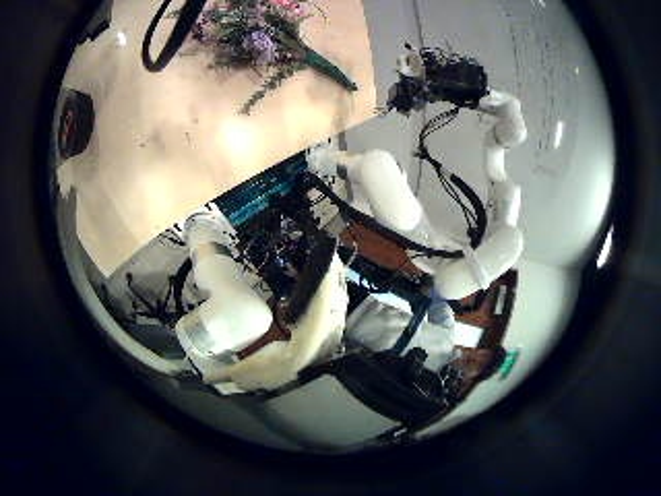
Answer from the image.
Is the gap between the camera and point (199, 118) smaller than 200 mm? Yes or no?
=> No.
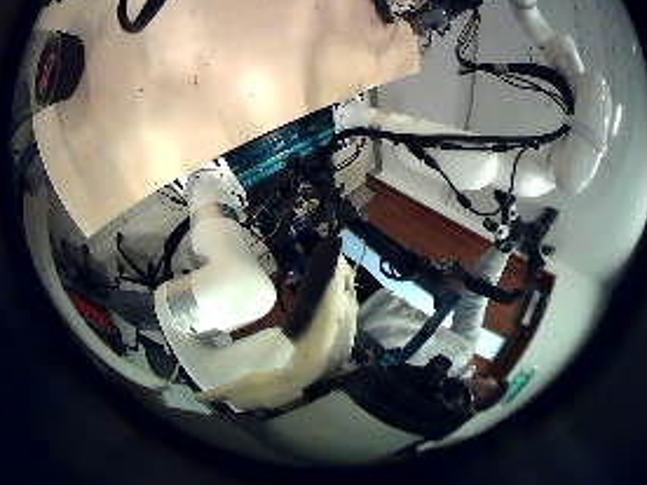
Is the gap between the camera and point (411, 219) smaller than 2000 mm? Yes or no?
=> Yes.
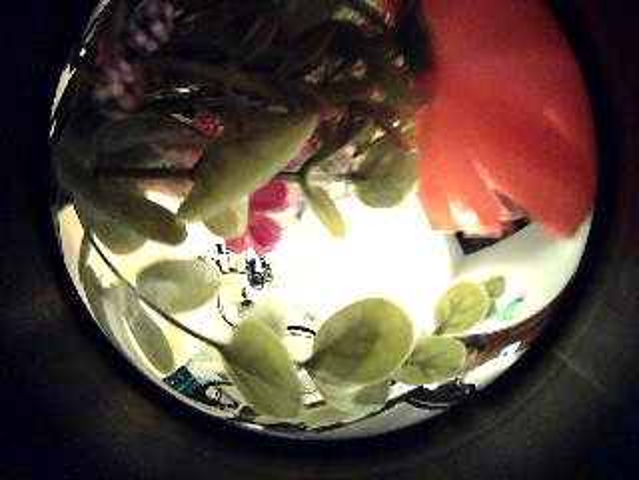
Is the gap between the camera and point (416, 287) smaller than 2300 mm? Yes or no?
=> Yes.
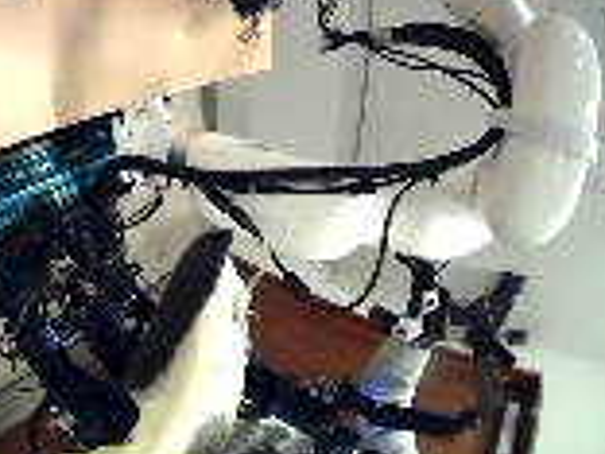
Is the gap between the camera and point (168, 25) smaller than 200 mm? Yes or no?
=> No.
